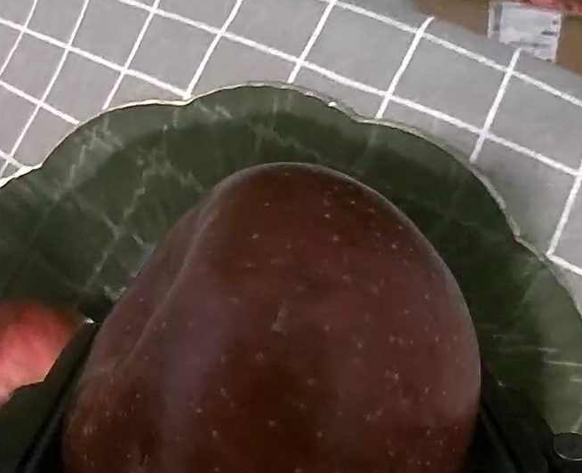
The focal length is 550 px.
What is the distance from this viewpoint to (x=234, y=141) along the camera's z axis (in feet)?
0.69

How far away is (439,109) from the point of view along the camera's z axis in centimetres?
20.1

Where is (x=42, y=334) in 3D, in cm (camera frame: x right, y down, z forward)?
(-7.8, 3.2, 15.8)

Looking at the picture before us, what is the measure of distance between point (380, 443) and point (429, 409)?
0.01 m

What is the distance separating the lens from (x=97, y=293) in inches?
8.32

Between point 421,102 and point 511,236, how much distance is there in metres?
0.08

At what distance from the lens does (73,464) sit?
78 mm

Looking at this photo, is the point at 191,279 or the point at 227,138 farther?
the point at 227,138

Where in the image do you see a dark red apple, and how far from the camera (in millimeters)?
[275,387], 68 millimeters

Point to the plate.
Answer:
[151, 173]

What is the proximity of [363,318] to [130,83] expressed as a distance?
19.9 centimetres

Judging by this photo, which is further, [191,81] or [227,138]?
[191,81]

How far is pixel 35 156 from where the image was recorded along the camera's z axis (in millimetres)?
243

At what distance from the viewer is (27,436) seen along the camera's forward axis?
77mm

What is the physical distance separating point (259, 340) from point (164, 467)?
2.2 centimetres

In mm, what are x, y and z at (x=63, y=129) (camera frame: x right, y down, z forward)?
(-109, -50, 243)

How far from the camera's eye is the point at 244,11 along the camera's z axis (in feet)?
0.74

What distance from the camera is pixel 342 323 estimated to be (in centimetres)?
7.3

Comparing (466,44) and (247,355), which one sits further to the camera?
(466,44)
